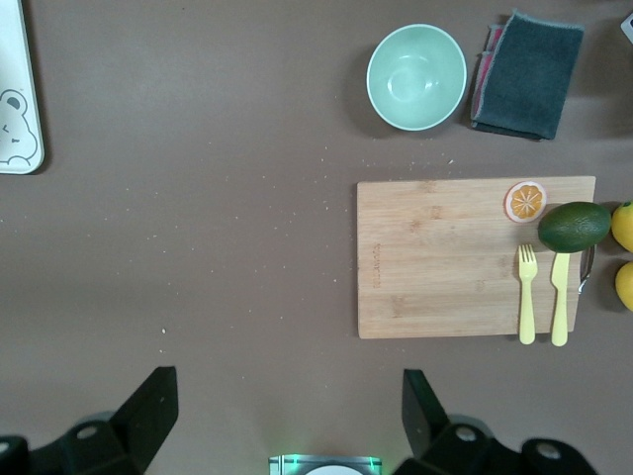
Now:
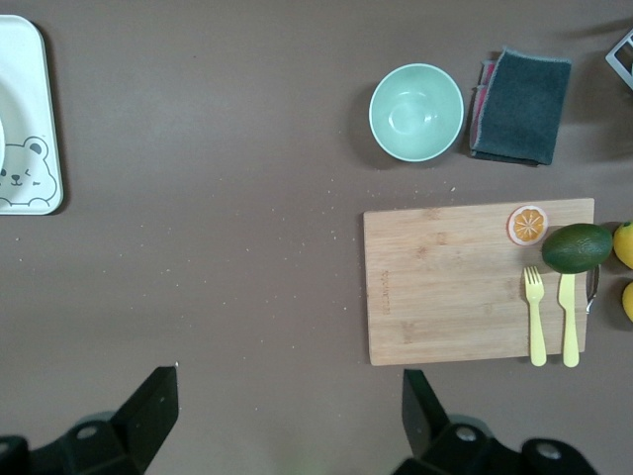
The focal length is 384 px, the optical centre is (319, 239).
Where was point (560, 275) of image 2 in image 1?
[555, 254]
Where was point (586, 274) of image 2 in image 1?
[580, 254]
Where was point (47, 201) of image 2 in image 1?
[28, 160]
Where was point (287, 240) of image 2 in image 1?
[277, 209]
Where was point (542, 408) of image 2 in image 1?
[527, 385]
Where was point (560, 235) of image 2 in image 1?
[558, 213]
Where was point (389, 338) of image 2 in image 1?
[378, 312]
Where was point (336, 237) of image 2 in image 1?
[328, 208]
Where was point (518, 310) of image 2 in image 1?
[510, 288]
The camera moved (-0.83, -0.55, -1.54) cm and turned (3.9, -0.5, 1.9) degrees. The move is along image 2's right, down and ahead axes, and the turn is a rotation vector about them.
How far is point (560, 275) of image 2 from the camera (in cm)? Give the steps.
In image 1: (555, 254)
Lens distortion: small
Corrected for the turn = (555, 254) rotated by (-3.9, 0.5, -1.9) degrees = (561, 272)
Shift in y = 272 - 275 = -3 px, too small to triangulate
Estimated depth ~ 56.0 cm
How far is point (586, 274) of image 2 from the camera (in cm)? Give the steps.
In image 1: (580, 254)
Lens distortion: small
Corrected for the turn = (580, 254) rotated by (-3.9, 0.5, -1.9) degrees = (587, 272)
Shift in y = 272 - 274 = -2 px, too small to triangulate
Estimated depth ~ 55.9 cm
